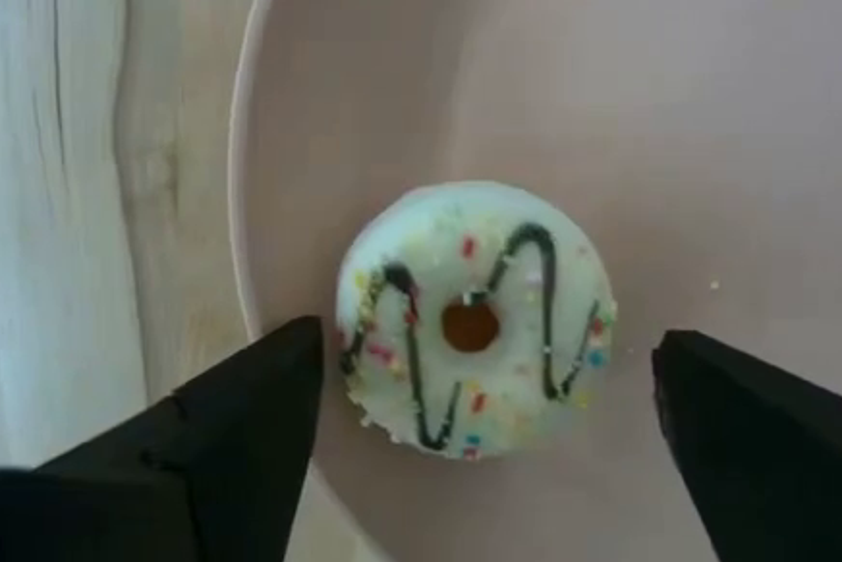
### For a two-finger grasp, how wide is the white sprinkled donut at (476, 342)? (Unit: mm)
41

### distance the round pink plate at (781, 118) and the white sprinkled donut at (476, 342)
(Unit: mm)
63

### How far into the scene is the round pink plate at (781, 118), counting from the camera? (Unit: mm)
102

